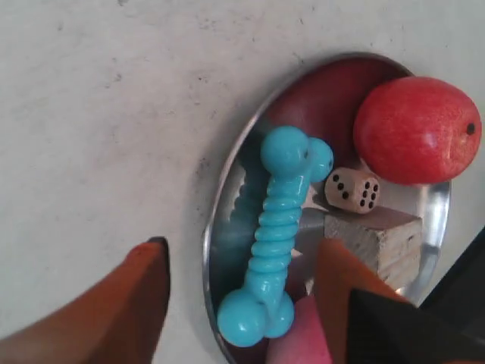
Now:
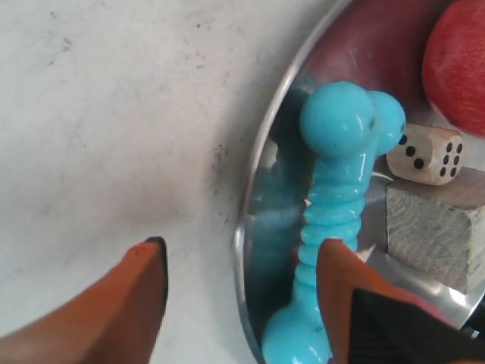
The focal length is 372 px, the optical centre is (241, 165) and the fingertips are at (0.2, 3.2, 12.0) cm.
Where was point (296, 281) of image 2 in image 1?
[248, 269]
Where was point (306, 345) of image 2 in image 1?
[250, 314]
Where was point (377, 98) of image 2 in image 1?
[314, 140]
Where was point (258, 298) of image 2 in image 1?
[219, 281]
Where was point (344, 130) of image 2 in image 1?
[287, 156]
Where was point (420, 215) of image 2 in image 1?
[346, 236]
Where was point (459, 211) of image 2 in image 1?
[371, 231]
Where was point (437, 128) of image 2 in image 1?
[360, 171]
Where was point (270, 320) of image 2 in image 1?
[225, 298]
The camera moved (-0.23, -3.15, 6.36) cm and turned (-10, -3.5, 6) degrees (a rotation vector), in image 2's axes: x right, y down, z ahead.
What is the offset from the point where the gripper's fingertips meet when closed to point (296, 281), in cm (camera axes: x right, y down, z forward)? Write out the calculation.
Match in image 1: (248, 269)
Lens distortion: small
Without the rotation = (248, 269) rotated by (10, 3.5, -6) degrees = (277, 200)
Shift in y = 200 - 281 = -81 px
Pixels from centre = 200 - 165 = 35 px
Depth = (focal length · move down - pixels from centre · move ahead) / shift = (372 · (-3.15) - 35 · 6.36) / (-81) = (-1171.8 - 222.6) / (-81) = -1394.4 / (-81) = 17.2 cm
Right of the camera = (x - centre x) · depth / focal length = (296 - 241) · 17.2 / 372 = 2.5 cm
Down from the camera = (y - centre y) · depth / focal length = (281 - 165) · 17.2 / 372 = 5.4 cm
Offset = (right, down, depth) - fingertips = (2.5, 5.4, 17.2) - (0.2, 3.2, 12.0) = (2.3, 2.2, 5.2) cm
If I closed now, would that point be between the fingertips? no
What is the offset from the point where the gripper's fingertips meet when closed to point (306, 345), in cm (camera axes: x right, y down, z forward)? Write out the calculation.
Match in image 1: (250, 314)
Lens distortion: small
Without the rotation = (250, 314) rotated by (10, 3.5, -6) degrees = (283, 241)
Shift in y = 241 - 345 = -104 px
Pixels from centre = 241 - 165 = 76 px
Depth = (focal length · move down - pixels from centre · move ahead) / shift = (372 · (-3.15) - 76 · 6.36) / (-104) = (-1171.8 - 483.36) / (-104) = -1655.16 / (-104) = 15.9 cm
Right of the camera = (x - centre x) · depth / focal length = (306 - 241) · 15.9 / 372 = 2.8 cm
Down from the camera = (y - centre y) · depth / focal length = (345 - 165) · 15.9 / 372 = 7.7 cm
Offset = (right, down, depth) - fingertips = (2.8, 7.7, 15.9) - (0.2, 3.2, 12.0) = (2.6, 4.5, 3.9) cm
If I closed now, would that point be between the fingertips? no
